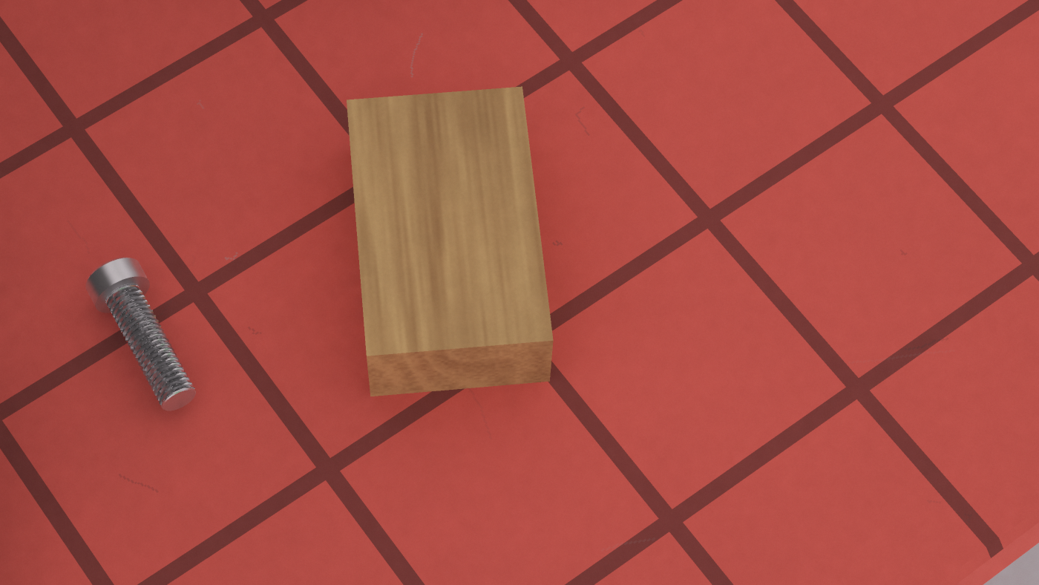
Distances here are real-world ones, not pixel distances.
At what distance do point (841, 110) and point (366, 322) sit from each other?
0.124m

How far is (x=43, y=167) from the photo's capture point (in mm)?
468

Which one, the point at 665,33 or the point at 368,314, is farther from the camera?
the point at 665,33

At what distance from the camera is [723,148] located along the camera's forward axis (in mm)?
474

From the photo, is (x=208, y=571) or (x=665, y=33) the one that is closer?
(x=208, y=571)

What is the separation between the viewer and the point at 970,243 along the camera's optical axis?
465 millimetres

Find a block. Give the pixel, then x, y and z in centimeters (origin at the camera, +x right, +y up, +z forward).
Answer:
(448, 242), at (-1.5, 1.0, 43.9)

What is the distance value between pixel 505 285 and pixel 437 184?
28mm

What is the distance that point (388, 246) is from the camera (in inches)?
17.27

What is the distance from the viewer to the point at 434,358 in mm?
432

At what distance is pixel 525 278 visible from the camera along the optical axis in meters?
0.436

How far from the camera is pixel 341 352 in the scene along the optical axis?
45.0 centimetres

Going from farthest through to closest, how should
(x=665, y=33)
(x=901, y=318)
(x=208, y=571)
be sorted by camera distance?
(x=665, y=33), (x=901, y=318), (x=208, y=571)

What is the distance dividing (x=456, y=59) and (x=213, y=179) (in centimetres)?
6.2

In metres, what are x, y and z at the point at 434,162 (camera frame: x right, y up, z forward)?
(-0.018, 0.027, 0.448)

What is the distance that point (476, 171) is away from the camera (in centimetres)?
44.7

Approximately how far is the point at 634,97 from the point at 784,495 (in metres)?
0.100

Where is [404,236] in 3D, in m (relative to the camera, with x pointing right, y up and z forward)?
(-0.024, 0.012, 0.440)
